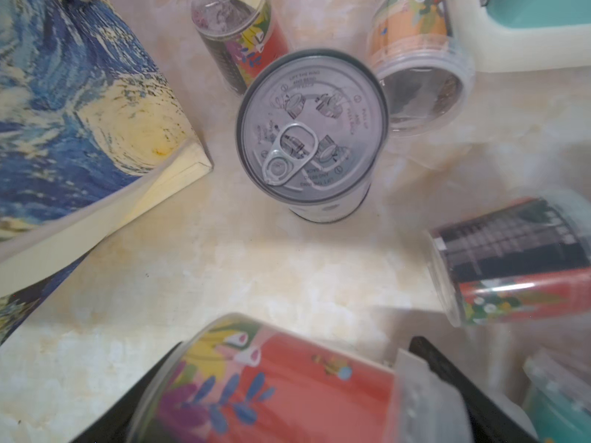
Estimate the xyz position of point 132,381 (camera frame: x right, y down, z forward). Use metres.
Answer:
(-0.135, 0.123, 0.213)

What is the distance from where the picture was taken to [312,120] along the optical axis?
12.1 cm

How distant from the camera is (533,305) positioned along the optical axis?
11.4cm

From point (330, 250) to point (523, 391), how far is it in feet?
0.485

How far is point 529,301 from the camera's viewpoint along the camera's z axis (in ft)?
0.372

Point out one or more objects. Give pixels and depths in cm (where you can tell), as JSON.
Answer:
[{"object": "red seed jar", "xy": [301, 386]}, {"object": "pull-tab lid", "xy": [313, 126], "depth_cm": 12.1}]

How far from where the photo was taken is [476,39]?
0.516ft

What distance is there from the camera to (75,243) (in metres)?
0.134

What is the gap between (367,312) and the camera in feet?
0.591

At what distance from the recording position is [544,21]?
0.140 m

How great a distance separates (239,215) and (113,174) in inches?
3.52

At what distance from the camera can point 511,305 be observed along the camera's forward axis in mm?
116

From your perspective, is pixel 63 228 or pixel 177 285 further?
pixel 177 285

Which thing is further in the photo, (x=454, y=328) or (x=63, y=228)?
(x=454, y=328)

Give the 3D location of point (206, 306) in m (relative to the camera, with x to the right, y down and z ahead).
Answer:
(-0.073, 0.065, 0.207)

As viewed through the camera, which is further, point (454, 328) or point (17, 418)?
point (17, 418)

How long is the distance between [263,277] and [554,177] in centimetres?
22.0

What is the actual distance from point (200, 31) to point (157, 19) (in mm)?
148
